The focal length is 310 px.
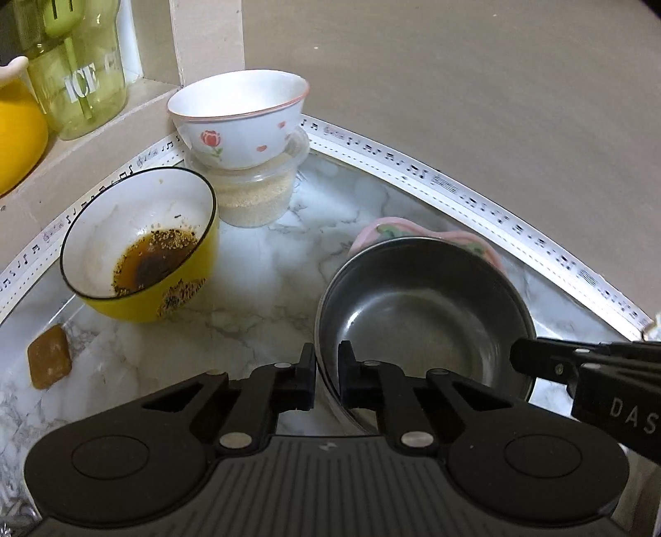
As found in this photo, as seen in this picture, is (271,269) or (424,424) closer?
(424,424)

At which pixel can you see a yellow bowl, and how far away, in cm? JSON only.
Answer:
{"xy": [141, 252], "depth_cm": 23.7}

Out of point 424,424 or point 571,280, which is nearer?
point 424,424

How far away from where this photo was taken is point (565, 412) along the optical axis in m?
0.187

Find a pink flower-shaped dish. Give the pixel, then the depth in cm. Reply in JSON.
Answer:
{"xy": [467, 244], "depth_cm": 18.4}

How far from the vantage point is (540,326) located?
0.234 meters

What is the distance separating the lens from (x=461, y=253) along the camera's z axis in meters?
0.171

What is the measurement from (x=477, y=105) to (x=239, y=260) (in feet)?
0.744

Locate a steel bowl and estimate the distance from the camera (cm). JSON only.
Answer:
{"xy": [422, 331], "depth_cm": 18.3}

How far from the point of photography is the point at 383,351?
0.176 meters

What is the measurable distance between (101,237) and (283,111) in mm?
179

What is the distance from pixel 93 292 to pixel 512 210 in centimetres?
33.2

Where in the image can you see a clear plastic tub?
(256, 198)

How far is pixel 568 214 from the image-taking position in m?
0.177

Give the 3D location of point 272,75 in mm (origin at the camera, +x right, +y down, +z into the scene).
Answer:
(-48, -175, 228)

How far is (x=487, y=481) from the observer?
4.2 cm

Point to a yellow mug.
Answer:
[17,132]

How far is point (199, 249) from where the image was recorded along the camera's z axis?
0.573ft

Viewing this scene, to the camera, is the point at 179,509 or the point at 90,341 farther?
the point at 90,341

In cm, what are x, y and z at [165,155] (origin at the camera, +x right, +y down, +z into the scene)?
(-15.6, -11.6, 25.3)

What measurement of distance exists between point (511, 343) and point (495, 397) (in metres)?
0.103

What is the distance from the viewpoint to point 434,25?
0.482ft

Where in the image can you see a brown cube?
(48, 362)
